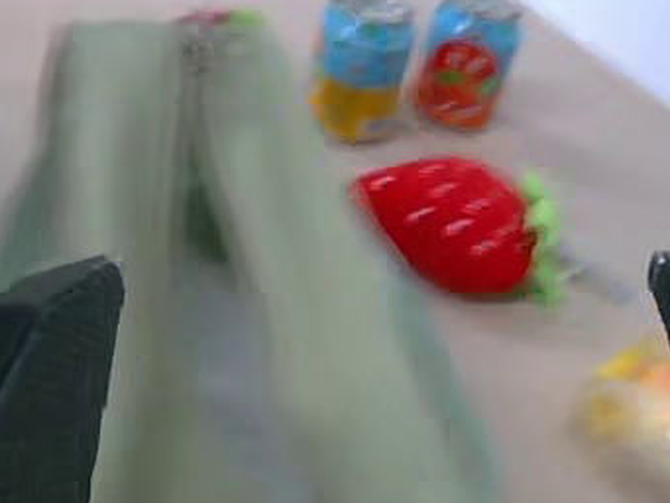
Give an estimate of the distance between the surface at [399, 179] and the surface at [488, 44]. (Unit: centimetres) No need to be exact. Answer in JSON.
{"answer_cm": 16}
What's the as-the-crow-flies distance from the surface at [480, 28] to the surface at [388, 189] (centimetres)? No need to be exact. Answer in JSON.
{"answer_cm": 17}
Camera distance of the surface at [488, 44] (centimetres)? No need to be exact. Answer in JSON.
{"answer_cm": 52}
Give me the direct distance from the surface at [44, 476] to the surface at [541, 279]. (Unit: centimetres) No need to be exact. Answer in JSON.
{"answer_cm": 36}
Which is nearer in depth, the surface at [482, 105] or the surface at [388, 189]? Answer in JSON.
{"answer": "surface at [388, 189]"}
